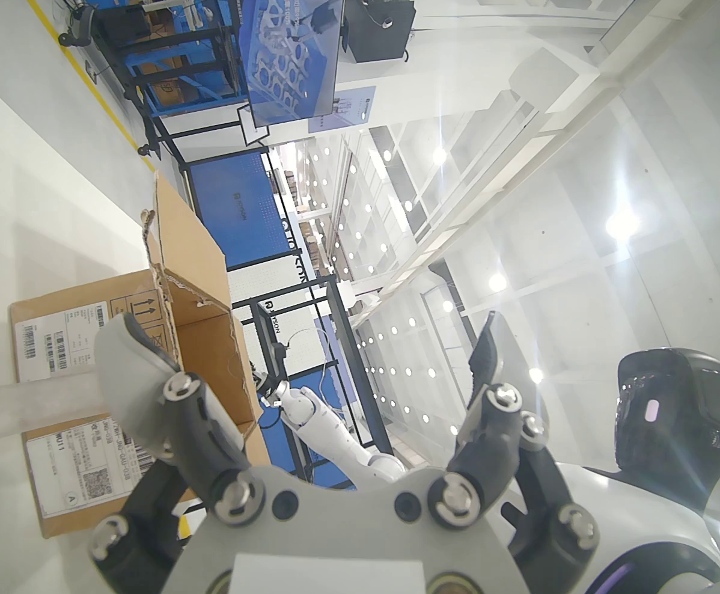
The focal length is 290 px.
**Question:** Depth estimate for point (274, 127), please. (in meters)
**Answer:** 3.38

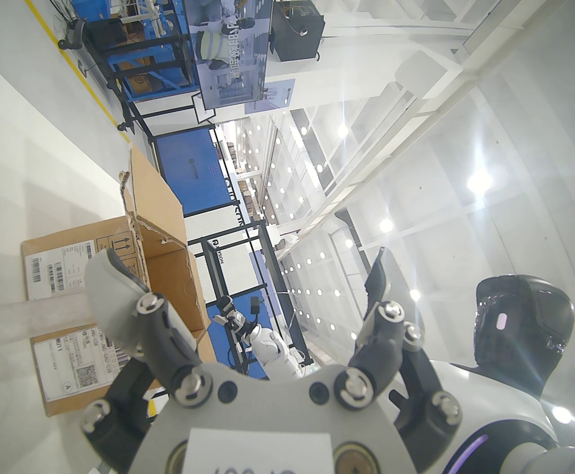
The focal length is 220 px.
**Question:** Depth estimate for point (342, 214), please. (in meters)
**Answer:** 6.44

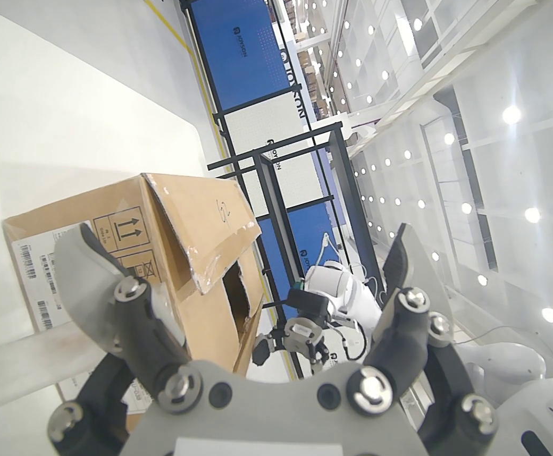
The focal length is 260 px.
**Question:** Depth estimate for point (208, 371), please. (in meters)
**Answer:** 0.06

